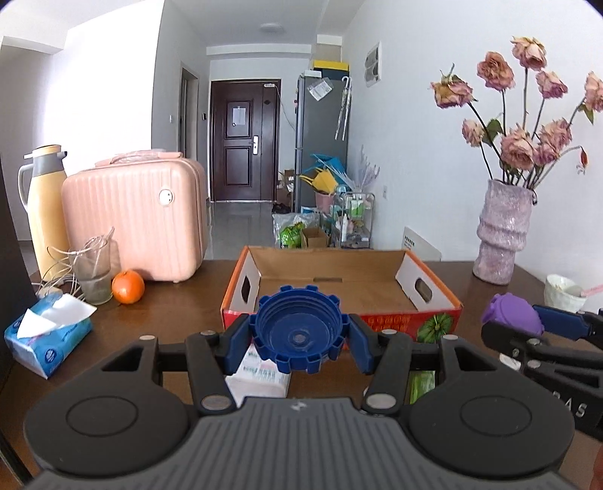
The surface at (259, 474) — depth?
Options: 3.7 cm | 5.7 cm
3.7 cm
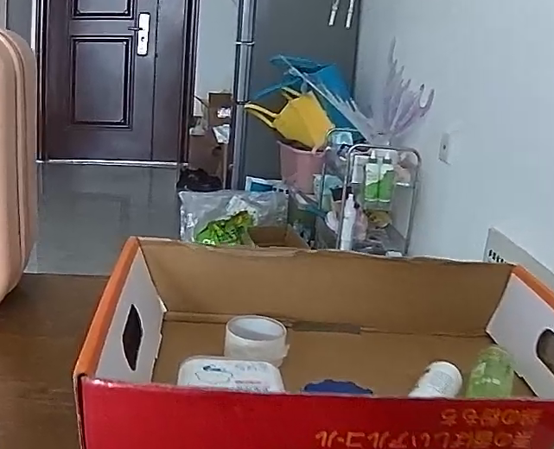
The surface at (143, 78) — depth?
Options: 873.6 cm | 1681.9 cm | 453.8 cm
453.8 cm
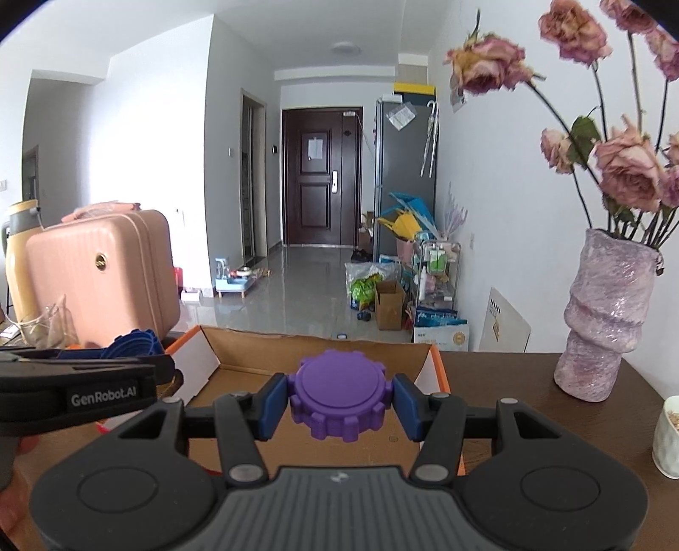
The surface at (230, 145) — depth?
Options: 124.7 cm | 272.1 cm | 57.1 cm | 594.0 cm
272.1 cm
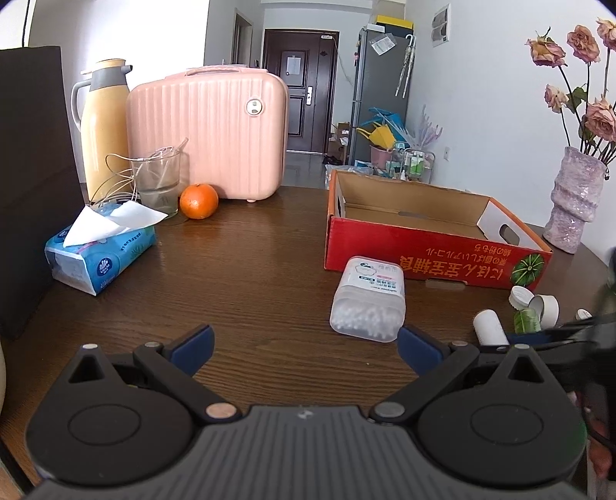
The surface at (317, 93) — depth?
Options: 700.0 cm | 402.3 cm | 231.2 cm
402.3 cm
